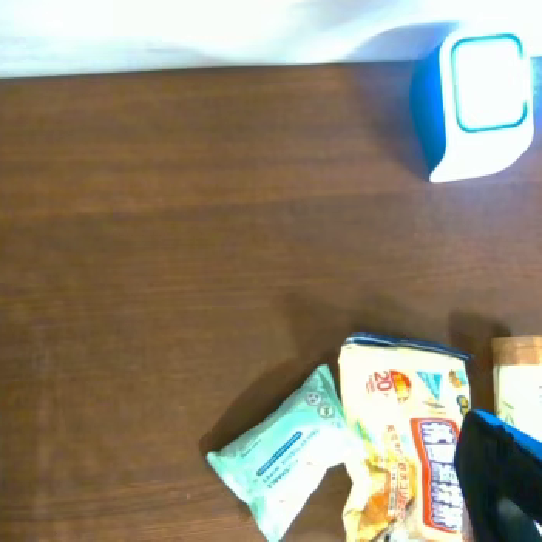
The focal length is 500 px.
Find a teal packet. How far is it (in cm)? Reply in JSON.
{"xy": [271, 465], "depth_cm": 41.3}
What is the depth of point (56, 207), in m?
0.48
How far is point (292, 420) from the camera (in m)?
0.42
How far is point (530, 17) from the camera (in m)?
0.50
